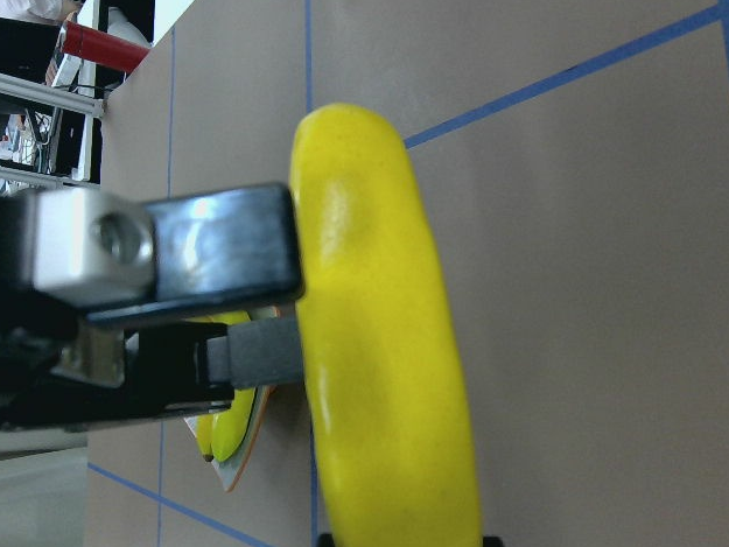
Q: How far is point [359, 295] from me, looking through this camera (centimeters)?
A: 10.7 cm
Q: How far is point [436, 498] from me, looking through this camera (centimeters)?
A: 10.5 cm
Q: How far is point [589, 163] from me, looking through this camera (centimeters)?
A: 35.5 cm
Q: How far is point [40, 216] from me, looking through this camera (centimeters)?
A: 8.9 cm
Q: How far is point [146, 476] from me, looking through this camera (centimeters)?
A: 88.3 cm
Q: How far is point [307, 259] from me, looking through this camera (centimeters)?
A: 10.8 cm
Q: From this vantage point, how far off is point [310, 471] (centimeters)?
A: 55.4 cm
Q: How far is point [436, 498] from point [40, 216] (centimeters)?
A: 8.8 cm
